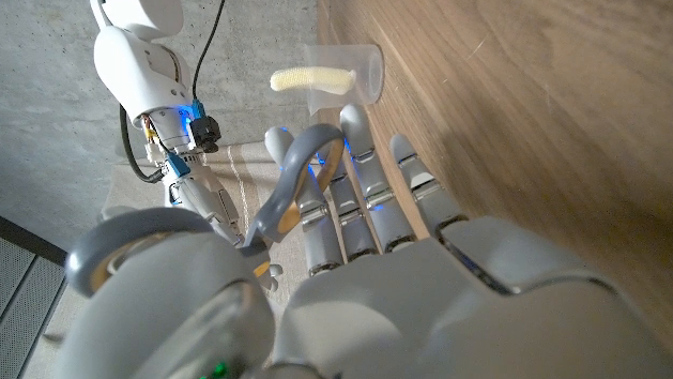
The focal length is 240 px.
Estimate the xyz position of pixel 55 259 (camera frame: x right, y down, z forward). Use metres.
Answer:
(-1.642, 0.376, 1.339)

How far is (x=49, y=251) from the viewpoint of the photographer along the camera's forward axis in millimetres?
1315

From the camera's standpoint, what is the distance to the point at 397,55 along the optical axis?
270mm

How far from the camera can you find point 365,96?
0.324 meters

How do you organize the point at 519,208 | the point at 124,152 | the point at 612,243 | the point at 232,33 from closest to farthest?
1. the point at 612,243
2. the point at 519,208
3. the point at 232,33
4. the point at 124,152

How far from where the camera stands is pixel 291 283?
0.727 meters

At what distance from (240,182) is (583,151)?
3.206ft

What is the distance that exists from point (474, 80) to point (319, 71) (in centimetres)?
18.1

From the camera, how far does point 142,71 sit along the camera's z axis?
0.283 metres

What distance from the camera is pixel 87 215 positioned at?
121.5 cm

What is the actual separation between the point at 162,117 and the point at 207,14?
607mm

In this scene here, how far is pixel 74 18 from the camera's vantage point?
66.7 centimetres

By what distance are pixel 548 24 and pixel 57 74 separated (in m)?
1.213

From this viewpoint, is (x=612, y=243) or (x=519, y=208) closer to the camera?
(x=612, y=243)

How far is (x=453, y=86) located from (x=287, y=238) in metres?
0.720

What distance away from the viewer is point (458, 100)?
182 mm

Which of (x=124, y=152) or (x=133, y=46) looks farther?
(x=124, y=152)

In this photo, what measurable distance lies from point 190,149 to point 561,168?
35.2cm

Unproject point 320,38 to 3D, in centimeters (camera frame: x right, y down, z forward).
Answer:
(-5.2, -44.1, 76.6)

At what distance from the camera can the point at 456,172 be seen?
0.630 ft

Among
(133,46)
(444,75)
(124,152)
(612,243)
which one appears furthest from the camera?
(124,152)

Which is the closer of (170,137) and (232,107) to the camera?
(170,137)

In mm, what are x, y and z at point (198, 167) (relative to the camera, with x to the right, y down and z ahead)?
(-183, -26, 311)
